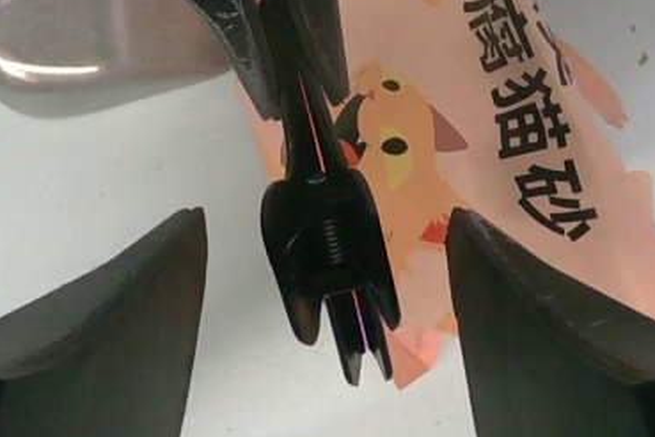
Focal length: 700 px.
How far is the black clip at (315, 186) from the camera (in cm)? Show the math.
True size ≈ 2.1 cm
Endpoints: (264, 201), (361, 174)
Apparent size = sqrt((361 - 264)^2 + (201 - 174)^2) = 101 px
Depth = focal length * true size / apparent size = 700 * 2.1 / 101 = 14.6 cm
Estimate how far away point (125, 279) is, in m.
0.10
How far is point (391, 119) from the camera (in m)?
0.28
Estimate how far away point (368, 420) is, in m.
0.39
